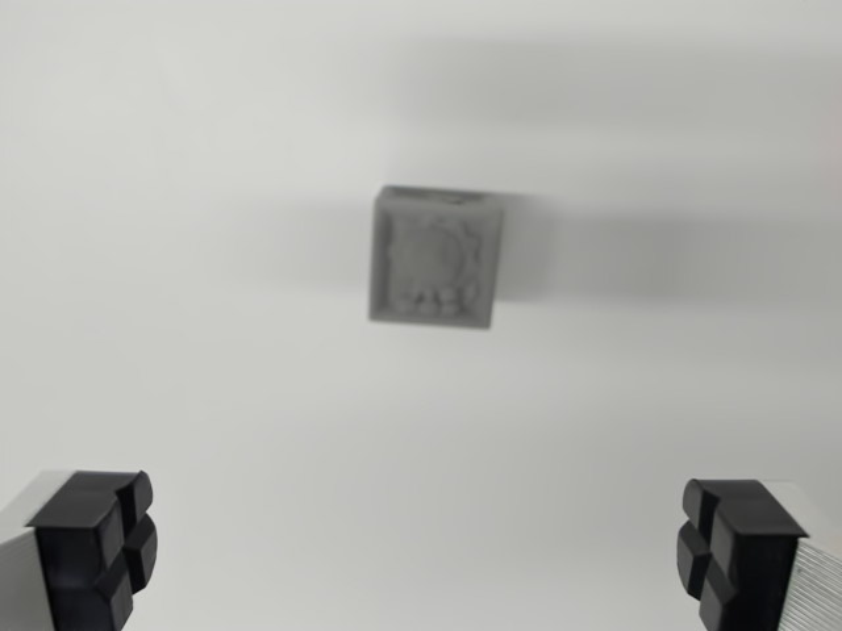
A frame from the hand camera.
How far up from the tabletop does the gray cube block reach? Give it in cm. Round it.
In this pose, the height of the gray cube block is 5 cm.
